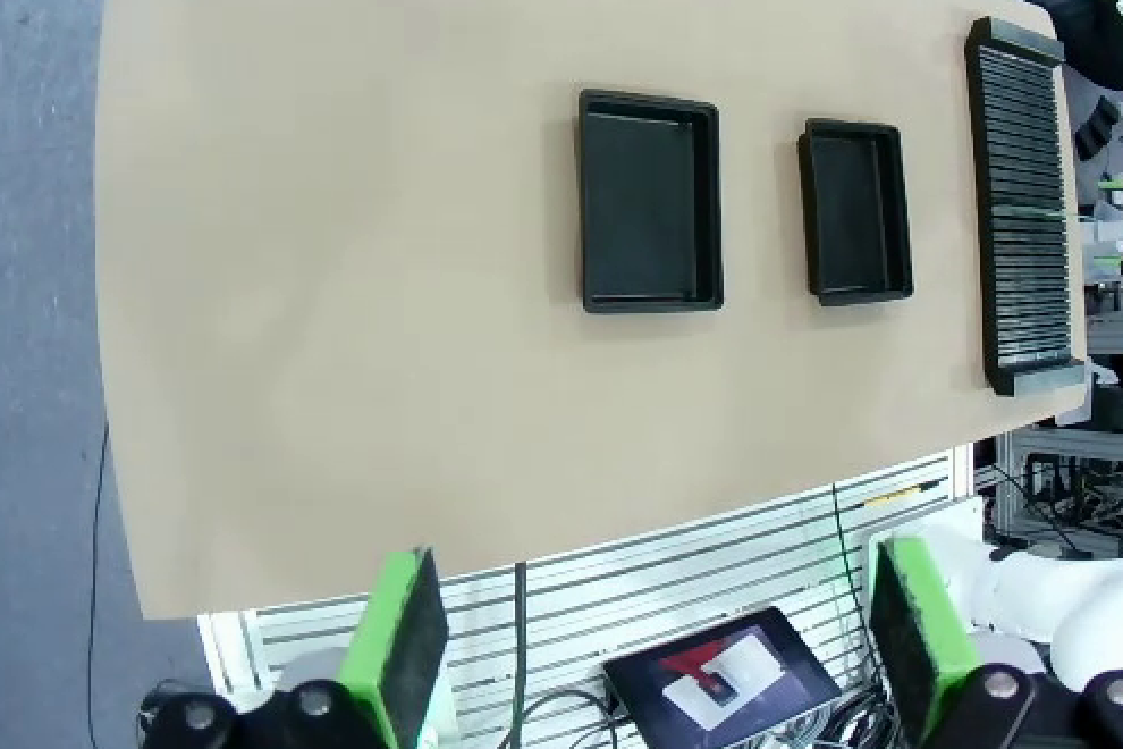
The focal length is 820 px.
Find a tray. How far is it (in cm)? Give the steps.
Pixel: (645, 148)
Opposite edges: (582, 203), (718, 199)
Size in the image = sqrt((718 - 582)^2 + (203 - 199)^2) = 136 px
True size ≈ 12.6 cm
Distance = focal length * true size / size in the image = 820 * 12.6 / 136 = 76.0 cm
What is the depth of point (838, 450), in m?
0.847
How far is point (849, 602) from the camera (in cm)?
104.2
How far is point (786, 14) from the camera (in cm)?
81.7
